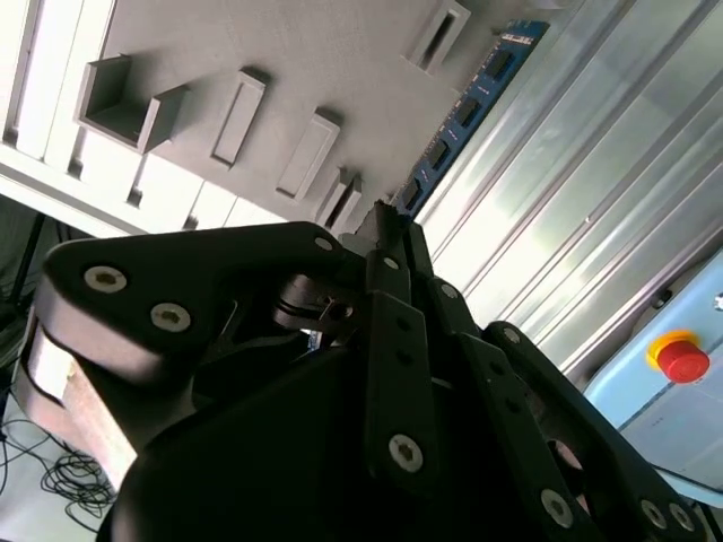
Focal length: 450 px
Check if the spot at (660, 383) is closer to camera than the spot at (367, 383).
no
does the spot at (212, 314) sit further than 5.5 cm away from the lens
yes
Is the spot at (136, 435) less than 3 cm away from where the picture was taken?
no
